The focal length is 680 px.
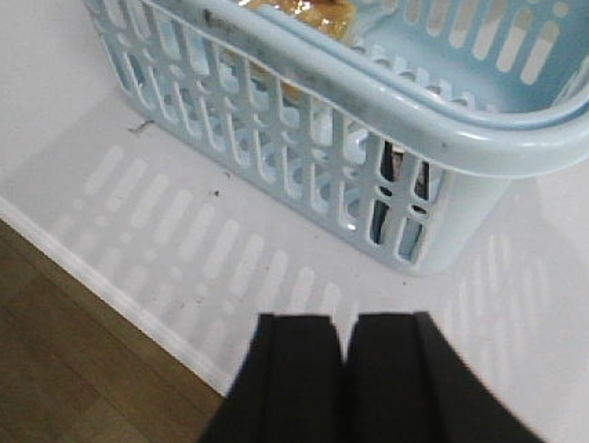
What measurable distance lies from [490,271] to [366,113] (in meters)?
0.20

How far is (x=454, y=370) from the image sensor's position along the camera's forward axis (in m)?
0.09

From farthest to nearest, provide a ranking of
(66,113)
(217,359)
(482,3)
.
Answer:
(66,113) > (482,3) > (217,359)

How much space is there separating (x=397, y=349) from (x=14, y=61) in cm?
46.2

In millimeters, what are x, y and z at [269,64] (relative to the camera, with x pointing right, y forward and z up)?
(-10, 267, 62)

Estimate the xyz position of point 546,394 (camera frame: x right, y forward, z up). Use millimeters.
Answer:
(141, 381, -96)

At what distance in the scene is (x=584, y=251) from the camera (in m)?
0.43

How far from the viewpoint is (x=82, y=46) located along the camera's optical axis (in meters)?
0.50

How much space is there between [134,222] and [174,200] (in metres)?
0.03

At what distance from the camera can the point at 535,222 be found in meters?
0.43

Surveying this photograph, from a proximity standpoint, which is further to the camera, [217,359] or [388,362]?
[217,359]

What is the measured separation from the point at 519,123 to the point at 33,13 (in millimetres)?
408

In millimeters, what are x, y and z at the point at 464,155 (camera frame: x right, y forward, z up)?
(61, 240, 24)

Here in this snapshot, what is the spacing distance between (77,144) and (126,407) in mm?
784

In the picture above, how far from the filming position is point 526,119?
24.0 centimetres

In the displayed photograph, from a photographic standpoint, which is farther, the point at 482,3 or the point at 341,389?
the point at 482,3

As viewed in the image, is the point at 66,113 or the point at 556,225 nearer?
the point at 556,225

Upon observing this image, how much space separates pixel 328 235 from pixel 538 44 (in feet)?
0.63

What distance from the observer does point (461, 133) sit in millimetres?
237

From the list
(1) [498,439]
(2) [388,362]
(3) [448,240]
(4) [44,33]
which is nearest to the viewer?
(1) [498,439]

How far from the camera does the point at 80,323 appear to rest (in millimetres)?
1216

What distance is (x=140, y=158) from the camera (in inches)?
17.81

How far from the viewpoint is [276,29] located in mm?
259
